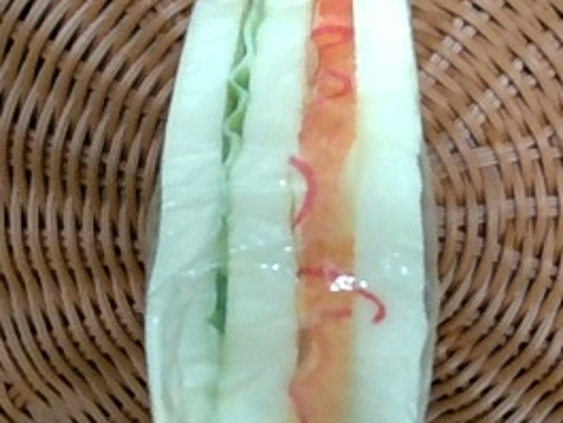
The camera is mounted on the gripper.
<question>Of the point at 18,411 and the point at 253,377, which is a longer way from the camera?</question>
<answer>the point at 18,411</answer>
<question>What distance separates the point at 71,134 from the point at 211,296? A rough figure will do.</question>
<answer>approximately 10 cm</answer>
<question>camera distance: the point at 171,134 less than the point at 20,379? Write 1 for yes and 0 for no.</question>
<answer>1</answer>
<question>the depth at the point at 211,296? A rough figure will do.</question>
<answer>approximately 14 cm</answer>
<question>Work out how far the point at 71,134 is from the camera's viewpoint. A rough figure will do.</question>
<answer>approximately 22 cm</answer>
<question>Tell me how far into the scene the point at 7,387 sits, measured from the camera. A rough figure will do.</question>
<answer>approximately 24 cm</answer>
